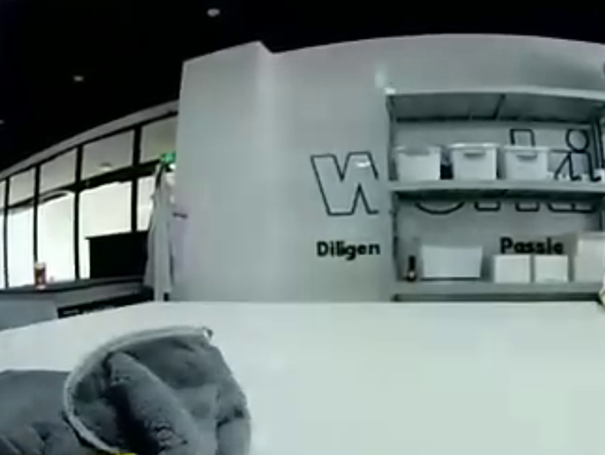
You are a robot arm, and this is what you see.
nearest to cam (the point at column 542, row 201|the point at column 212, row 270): point at column 542, row 201
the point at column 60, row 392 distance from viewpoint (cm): 34
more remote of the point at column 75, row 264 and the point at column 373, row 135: point at column 75, row 264
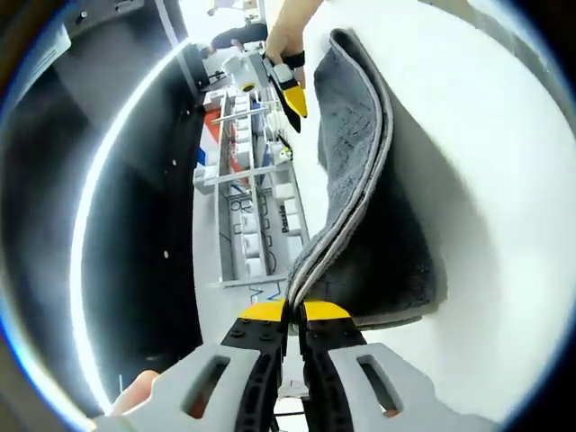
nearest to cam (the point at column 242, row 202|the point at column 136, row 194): point at column 136, row 194
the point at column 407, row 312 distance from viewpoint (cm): 14
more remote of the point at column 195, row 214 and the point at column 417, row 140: point at column 195, row 214
